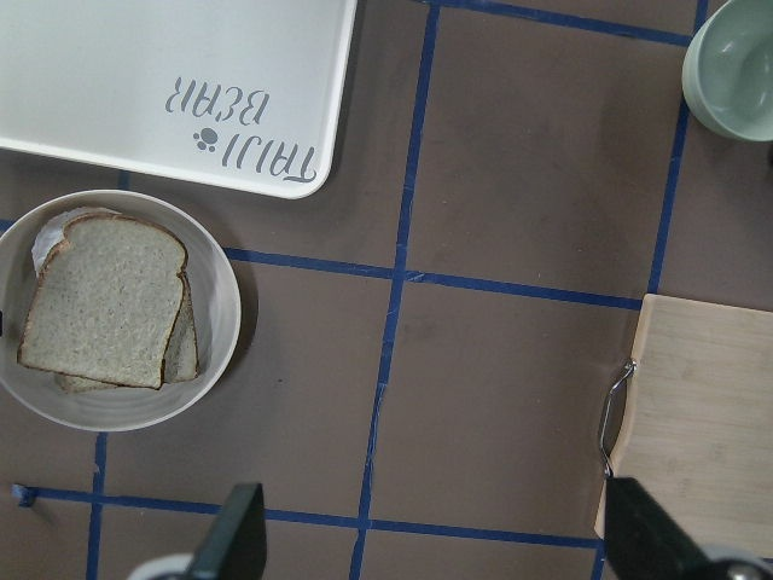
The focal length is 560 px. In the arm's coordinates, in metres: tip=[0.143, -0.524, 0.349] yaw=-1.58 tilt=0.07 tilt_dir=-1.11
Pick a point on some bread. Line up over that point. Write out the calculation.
Bread: pixel (103, 314)
Spot straight below the gripper: (381, 329)
Error right in the image: about -0.232 m
Error up in the image: about 0.022 m
Image right, in the arm's axes = (cos(yaw), sin(yaw)) = (cos(-1.58), sin(-1.58)) = (-0.009, -1.000)
Image up, in the arm's axes = (-sin(yaw), cos(yaw)) = (1.000, -0.009)
Move = error right * image right + error up * image up = -0.232 * (-0.009, -1.000) + 0.022 * (1.000, -0.009) = (0.024, 0.232) m
New position = tip + move = (0.143, -0.524) + (0.024, 0.232) = (0.167, -0.292) m
Distance to move = sqrt(0.024^2 + 0.232^2) = 0.233 m
Lined up already (within 0.02 m)? 0.233 >= 0.02, so no
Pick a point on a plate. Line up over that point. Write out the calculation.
Plate: pixel (116, 410)
Spot straight below the gripper: (381, 329)
Error right in the image: about -0.232 m
Error up in the image: about -0.063 m
Image right, in the arm's axes = (cos(yaw), sin(yaw)) = (cos(-1.58), sin(-1.58)) = (-0.009, -1.000)
Image up, in the arm's axes = (-sin(yaw), cos(yaw)) = (1.000, -0.009)
Move = error right * image right + error up * image up = -0.232 * (-0.009, -1.000) + (-0.063) * (1.000, -0.009) = (-0.061, 0.233) m
New position = tip + move = (0.143, -0.524) + (-0.061, 0.233) = (0.082, -0.291) m
Distance to move = sqrt((-0.061)^2 + 0.233^2) = 0.241 m
Lined up already (within 0.02 m)? 0.241 >= 0.02, so no
